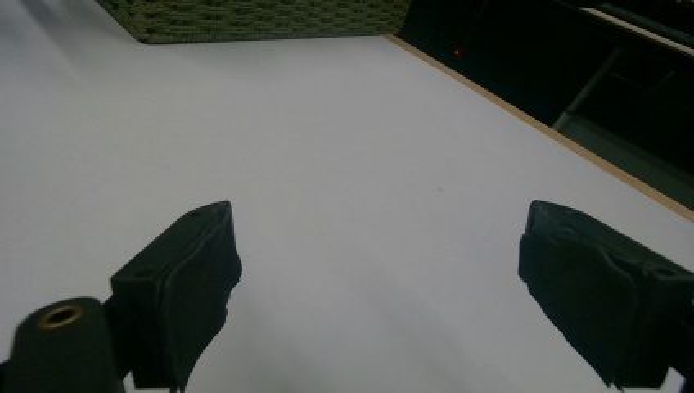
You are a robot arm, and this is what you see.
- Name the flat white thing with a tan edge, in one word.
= Table
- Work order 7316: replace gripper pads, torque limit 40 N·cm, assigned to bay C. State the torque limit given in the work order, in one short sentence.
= The torque limit is 40 N·cm.
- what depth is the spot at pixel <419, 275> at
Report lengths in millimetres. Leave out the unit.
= 197
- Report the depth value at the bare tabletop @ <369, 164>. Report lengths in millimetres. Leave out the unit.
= 263
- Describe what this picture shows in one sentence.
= Two dark gripper fingers reach over a mostly empty white surface with a tan edge, with part of a green woven object at the top.
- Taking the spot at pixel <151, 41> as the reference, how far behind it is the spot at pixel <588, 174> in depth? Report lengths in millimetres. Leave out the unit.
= 61
